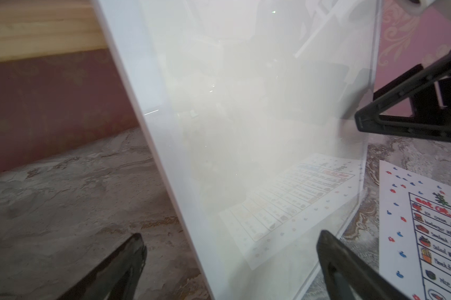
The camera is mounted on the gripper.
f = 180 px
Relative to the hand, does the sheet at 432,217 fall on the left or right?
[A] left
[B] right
[B] right
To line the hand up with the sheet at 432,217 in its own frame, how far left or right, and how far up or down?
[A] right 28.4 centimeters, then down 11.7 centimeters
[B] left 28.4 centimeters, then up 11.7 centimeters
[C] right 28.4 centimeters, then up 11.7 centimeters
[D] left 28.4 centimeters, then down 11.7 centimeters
[A] right 28.4 centimeters, then down 11.7 centimeters
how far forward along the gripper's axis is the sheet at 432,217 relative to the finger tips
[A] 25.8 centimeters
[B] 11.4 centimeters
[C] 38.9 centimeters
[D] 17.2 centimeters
[B] 11.4 centimeters
